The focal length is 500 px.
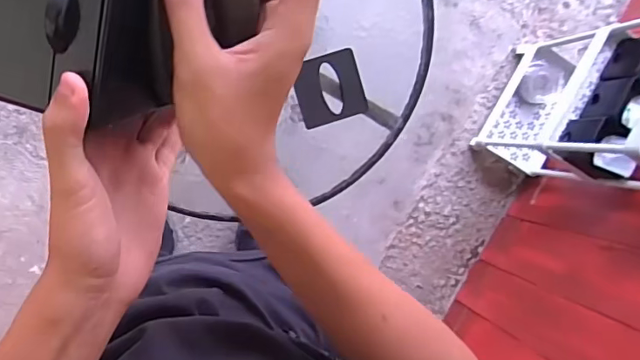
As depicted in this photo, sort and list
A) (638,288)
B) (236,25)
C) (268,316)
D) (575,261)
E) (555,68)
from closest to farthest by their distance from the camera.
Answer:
(236,25) → (268,316) → (638,288) → (575,261) → (555,68)

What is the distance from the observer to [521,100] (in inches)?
62.95

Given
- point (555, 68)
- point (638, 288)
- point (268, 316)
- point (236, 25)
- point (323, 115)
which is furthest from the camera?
point (555, 68)

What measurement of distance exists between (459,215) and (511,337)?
0.375 m

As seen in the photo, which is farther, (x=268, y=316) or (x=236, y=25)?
(x=268, y=316)

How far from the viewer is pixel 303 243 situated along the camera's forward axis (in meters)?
0.316

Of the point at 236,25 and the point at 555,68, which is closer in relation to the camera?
the point at 236,25

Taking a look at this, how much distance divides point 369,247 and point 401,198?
184mm

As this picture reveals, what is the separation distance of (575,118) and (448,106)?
348 mm

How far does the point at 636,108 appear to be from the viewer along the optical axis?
1.254 meters

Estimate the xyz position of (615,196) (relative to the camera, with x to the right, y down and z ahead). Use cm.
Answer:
(69.7, 3.7, 130.0)

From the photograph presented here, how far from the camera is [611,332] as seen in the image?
1243 millimetres

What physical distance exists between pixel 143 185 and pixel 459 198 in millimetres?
1417

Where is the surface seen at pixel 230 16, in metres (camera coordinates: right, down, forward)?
(-0.050, -0.090, 0.272)

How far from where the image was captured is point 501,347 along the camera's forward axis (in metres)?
1.498

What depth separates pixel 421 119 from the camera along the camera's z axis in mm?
1572

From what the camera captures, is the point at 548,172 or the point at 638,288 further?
the point at 548,172

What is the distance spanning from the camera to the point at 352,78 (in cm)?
77.1

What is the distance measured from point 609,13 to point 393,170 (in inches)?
33.72

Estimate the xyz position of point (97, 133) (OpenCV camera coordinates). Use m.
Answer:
(-0.145, -0.030, 0.311)

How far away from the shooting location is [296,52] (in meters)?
0.272

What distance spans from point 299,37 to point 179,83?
0.069 metres

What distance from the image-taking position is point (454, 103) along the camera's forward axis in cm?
159.7
